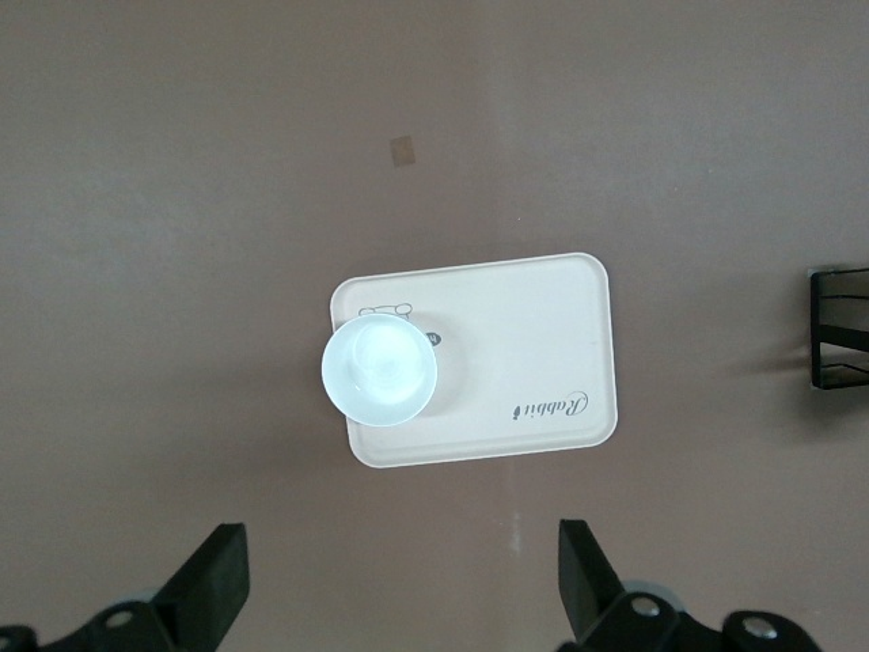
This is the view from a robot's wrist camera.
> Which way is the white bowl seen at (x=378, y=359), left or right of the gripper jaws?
left
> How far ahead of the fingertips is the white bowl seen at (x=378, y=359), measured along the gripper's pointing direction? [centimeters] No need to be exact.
42
